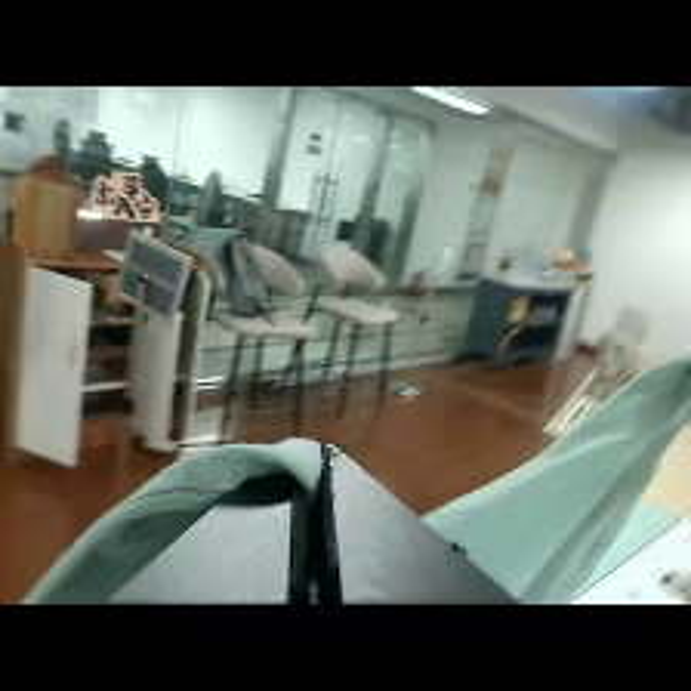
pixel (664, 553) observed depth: 68 inches
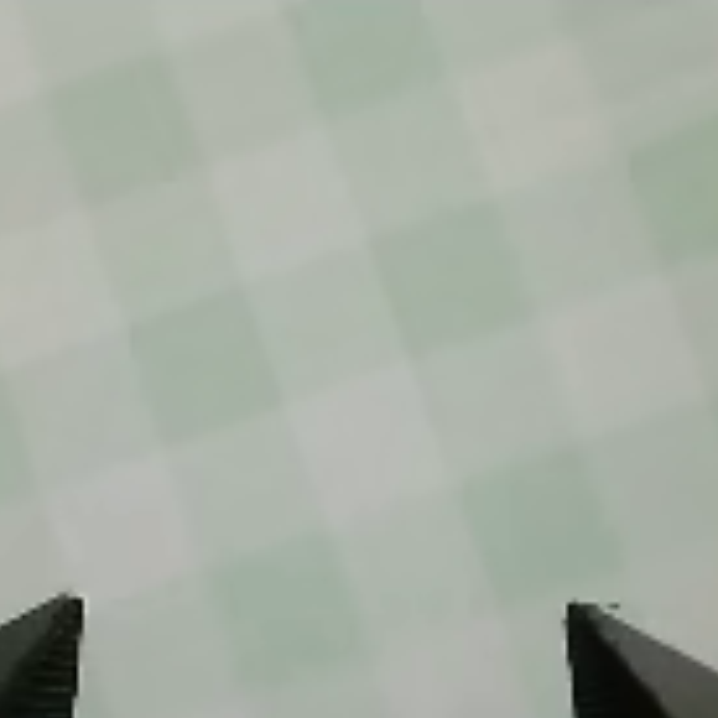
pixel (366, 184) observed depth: 15 inches
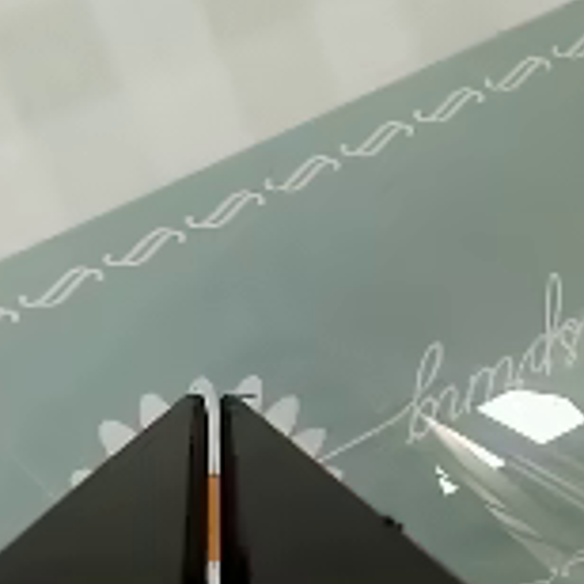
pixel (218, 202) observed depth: 14 inches
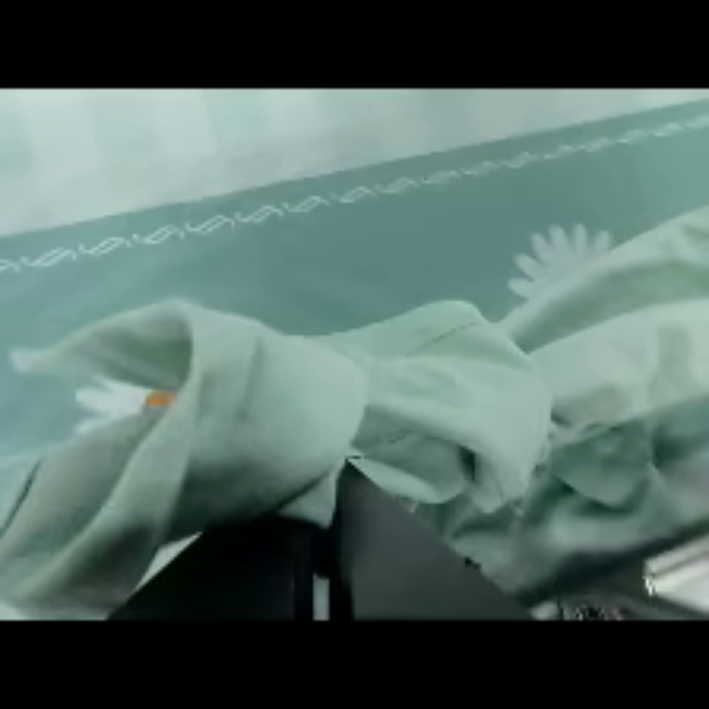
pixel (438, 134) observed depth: 22 inches
